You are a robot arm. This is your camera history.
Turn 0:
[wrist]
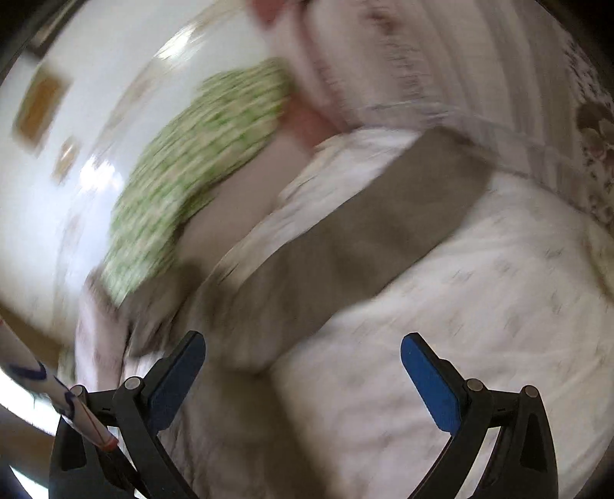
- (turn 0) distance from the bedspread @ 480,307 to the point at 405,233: 11.7 cm
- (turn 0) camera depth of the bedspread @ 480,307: 17.2 cm
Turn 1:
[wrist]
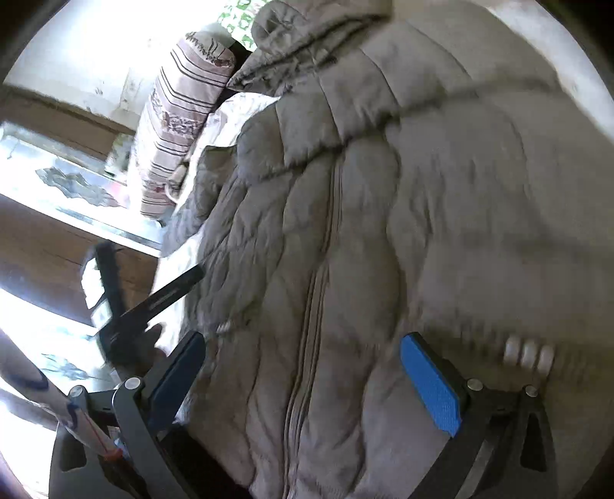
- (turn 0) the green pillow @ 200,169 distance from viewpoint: 39.5 cm
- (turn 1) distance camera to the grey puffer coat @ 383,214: 15.0 cm
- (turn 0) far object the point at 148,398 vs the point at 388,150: The point at 388,150
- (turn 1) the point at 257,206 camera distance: 25.9 cm
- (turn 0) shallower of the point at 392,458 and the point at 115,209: The point at 392,458
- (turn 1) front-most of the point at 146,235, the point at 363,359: The point at 363,359
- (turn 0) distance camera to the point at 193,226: 52.3 cm
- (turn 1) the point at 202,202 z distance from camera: 36.9 cm
